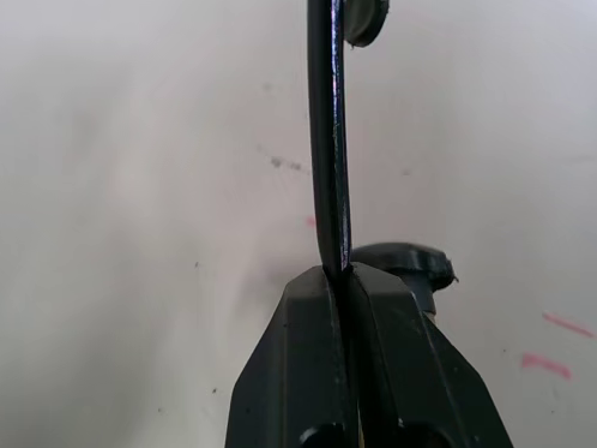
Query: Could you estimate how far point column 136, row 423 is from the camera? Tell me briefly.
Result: 14.0 centimetres.
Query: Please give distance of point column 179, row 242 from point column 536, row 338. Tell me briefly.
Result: The distance is about 14.2 centimetres.
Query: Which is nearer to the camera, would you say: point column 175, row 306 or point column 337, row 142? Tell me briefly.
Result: Closer: point column 337, row 142
